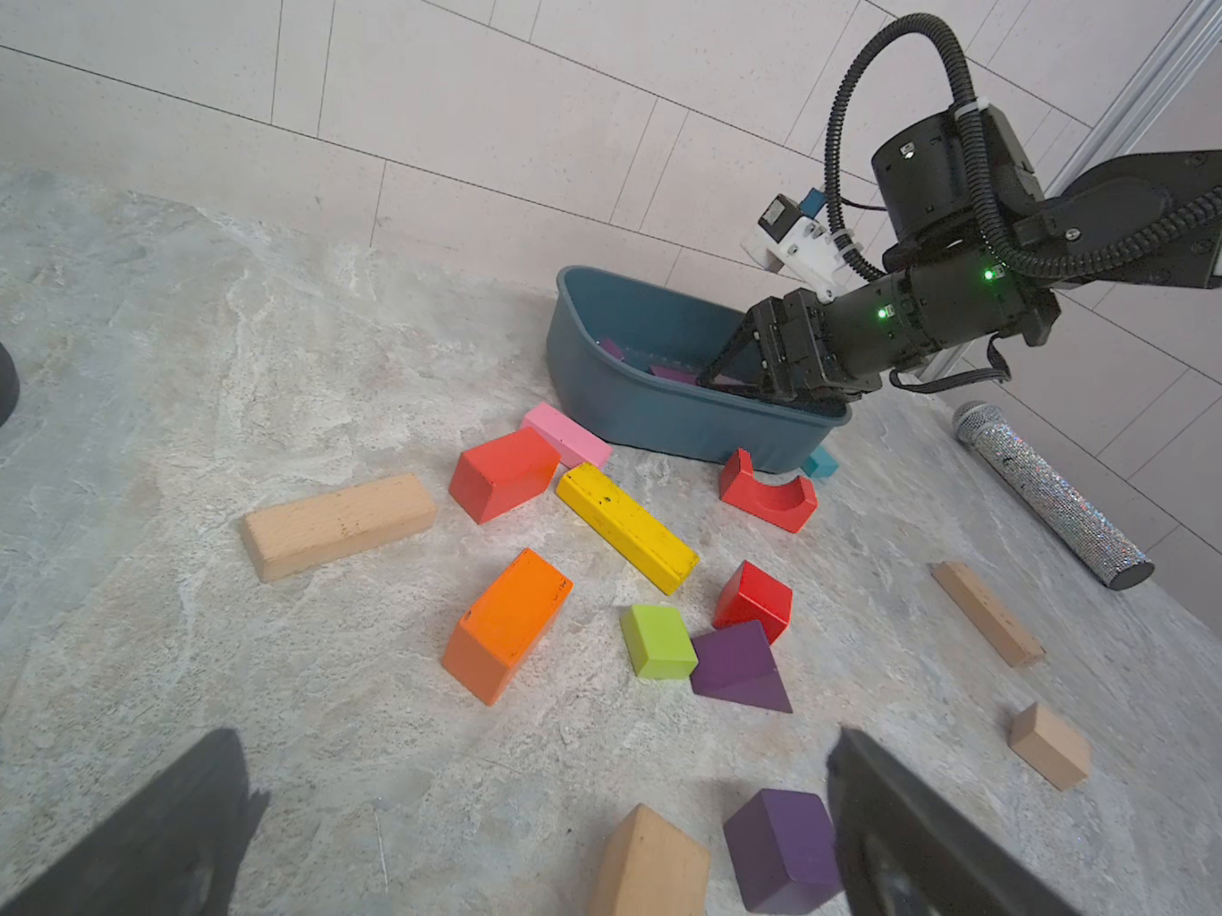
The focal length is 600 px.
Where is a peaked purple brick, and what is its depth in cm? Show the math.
Position in the image: (735, 664)
Edges: (694, 691), (775, 663)
Size in the image = √((775 - 694)² + (691 - 663)²) = 86 px
True size ≈ 4.6 cm
Depth = focal length · true size / size in the image = 600 · 4.6 / 86 = 32.1 cm
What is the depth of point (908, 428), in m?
0.746
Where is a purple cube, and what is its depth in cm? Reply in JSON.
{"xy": [784, 848], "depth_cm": 23.3}
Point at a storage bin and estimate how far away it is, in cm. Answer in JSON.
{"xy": [632, 410], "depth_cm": 45.3}
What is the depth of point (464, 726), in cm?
25.5
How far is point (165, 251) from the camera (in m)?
0.453
